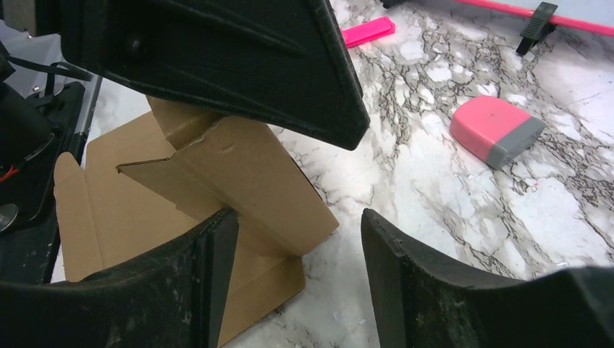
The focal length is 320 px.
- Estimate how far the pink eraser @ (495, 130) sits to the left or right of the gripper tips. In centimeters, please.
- 13.7 cm right or so.
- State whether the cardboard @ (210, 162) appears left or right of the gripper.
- Left.
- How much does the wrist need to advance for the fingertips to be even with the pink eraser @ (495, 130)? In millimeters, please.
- Approximately 84 mm.
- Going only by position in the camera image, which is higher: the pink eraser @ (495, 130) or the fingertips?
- The pink eraser @ (495, 130) is higher in the camera image.
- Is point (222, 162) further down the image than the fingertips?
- No.
